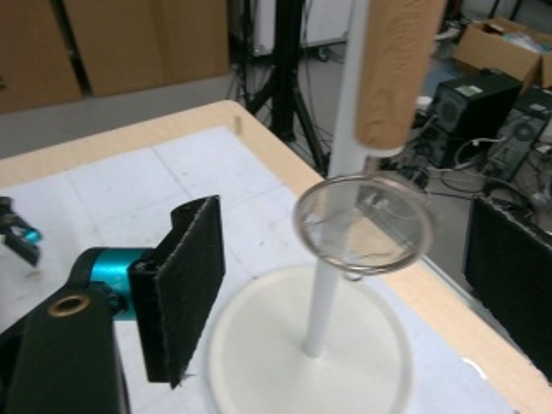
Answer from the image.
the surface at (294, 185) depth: 0.602 m.
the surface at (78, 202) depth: 0.535 m.
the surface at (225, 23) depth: 1.968 m.
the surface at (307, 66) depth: 2.401 m.
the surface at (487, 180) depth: 1.616 m.
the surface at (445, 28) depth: 2.665 m.
